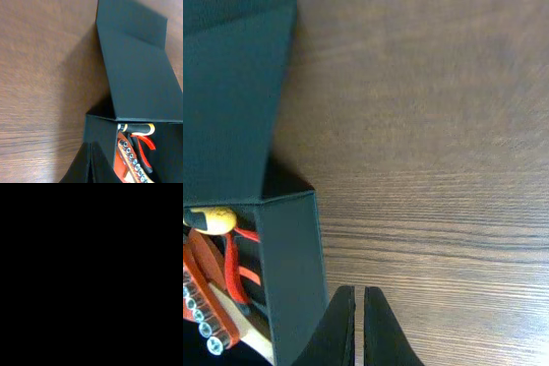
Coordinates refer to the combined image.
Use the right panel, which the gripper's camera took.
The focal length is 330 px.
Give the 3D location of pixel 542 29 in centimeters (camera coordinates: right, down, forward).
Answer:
(12.2, -10.7, 22.9)

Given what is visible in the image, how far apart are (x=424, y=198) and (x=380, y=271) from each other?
0.076 meters

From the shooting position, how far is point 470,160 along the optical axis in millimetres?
254

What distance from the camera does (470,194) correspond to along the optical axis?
10.13 inches

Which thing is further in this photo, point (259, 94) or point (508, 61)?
point (259, 94)

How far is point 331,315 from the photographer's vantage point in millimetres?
74

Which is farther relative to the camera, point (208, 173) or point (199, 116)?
point (199, 116)

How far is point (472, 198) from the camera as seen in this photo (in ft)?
0.843

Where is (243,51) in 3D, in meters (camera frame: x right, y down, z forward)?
(-0.108, -0.116, 0.288)

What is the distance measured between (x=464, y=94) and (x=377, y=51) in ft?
0.256

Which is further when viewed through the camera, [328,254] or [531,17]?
[328,254]

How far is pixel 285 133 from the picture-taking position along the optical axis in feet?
0.999

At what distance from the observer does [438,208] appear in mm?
266

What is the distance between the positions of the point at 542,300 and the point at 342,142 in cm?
20.0

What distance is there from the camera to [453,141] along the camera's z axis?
257mm

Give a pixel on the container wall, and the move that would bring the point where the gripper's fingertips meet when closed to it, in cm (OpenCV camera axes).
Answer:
[292,265], offset (-5.6, 3.1, 16.6)

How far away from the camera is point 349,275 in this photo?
299 mm

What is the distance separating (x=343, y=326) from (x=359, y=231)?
22.3cm
